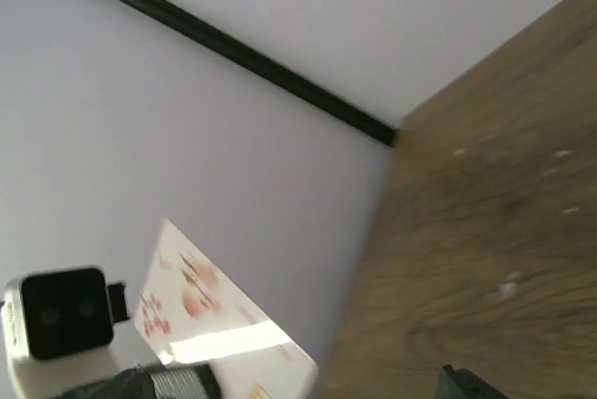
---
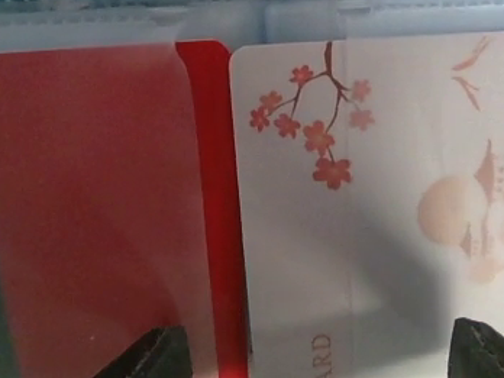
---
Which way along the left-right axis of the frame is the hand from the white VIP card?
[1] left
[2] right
1
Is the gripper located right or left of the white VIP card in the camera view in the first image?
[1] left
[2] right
2
